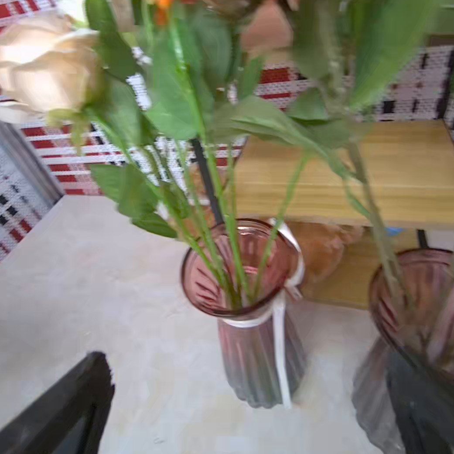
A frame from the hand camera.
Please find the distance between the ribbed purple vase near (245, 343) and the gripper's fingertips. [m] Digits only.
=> 0.204
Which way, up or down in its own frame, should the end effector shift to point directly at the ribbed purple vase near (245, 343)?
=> down
